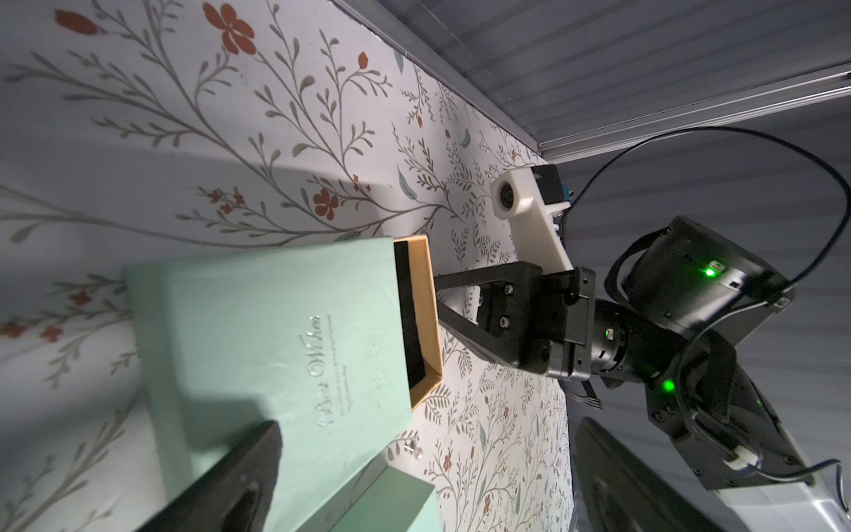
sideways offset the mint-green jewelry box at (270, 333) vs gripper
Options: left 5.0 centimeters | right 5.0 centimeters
left 5.0 centimeters

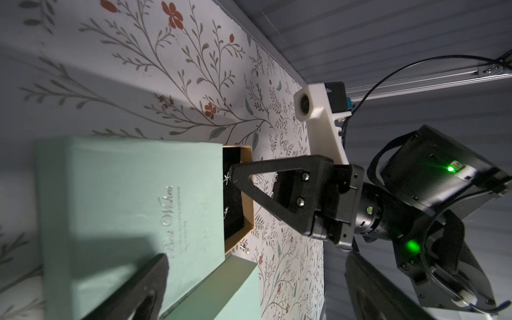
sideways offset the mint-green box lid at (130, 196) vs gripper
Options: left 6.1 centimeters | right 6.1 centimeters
left 6.1 centimeters

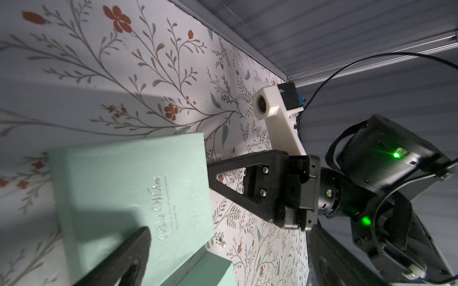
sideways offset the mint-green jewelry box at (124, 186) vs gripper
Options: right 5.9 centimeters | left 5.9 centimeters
left 5.9 centimeters

